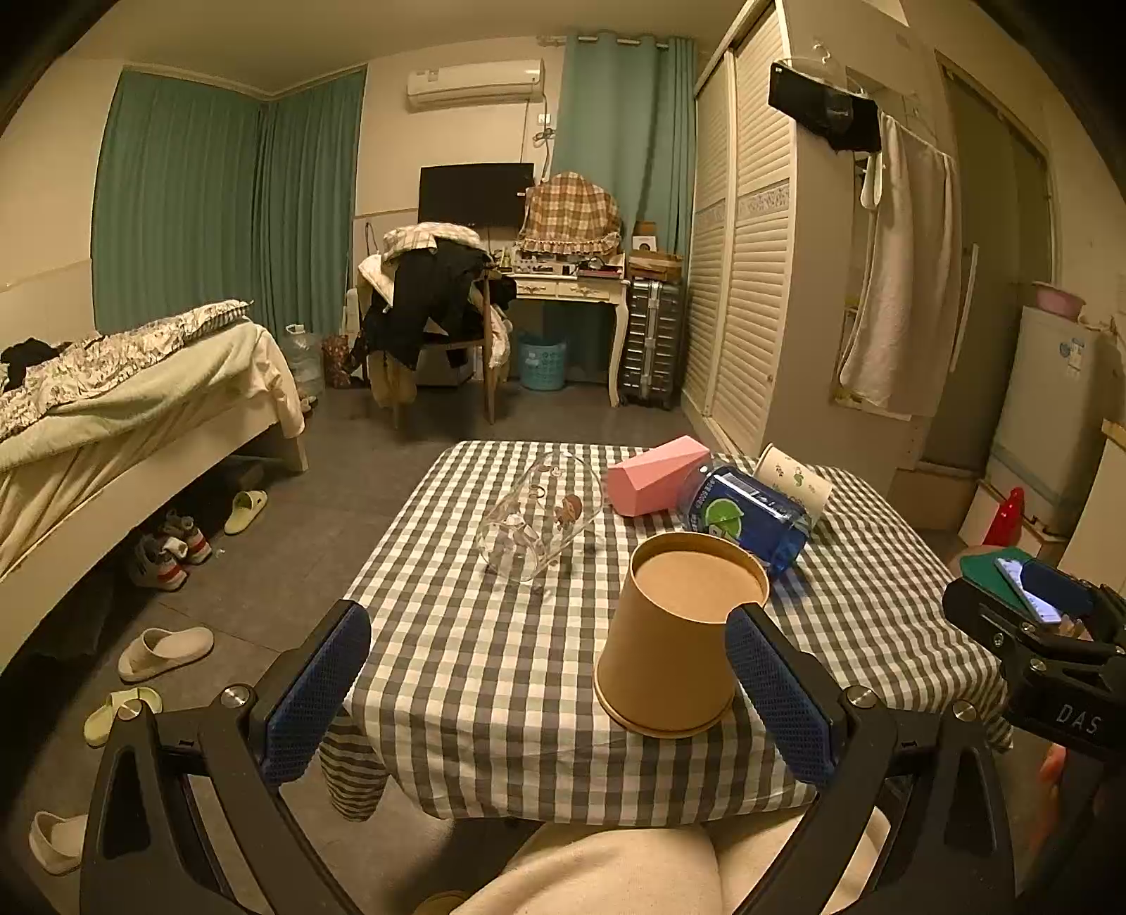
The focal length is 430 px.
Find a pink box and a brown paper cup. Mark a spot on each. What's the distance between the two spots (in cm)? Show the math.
Pink box: at (642, 484), depth ≈ 37.6 cm
Brown paper cup: at (662, 671), depth ≈ 18.5 cm
Gap across the image ≈ 9.2 cm
Depth gap = 37.6 − 18.5 = 19.1 cm
Distance = √(gap across the image² + depth gap²) = √(9.2² + 19.1²) = 21.2 cm
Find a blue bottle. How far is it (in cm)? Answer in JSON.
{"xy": [721, 500], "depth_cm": 33.0}
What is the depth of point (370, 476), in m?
1.500
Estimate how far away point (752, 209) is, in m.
1.318
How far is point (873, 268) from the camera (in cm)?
88.7
